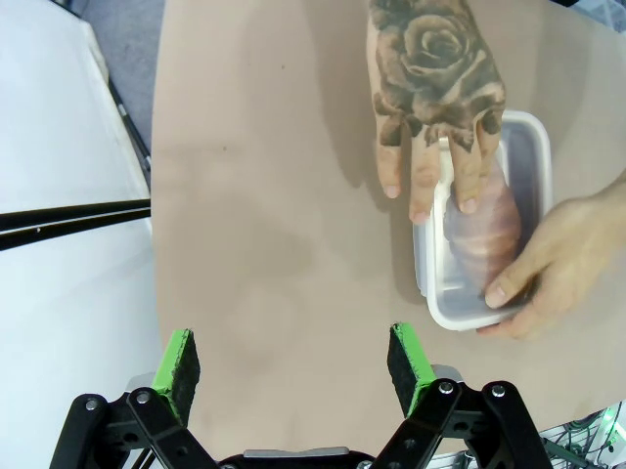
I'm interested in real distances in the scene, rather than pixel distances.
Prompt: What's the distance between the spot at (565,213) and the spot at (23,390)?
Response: Around 78.8 cm, point to point.

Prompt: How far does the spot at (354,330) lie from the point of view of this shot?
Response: Close to 36.0 cm.

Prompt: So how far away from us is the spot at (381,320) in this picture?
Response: That's 35.9 cm.

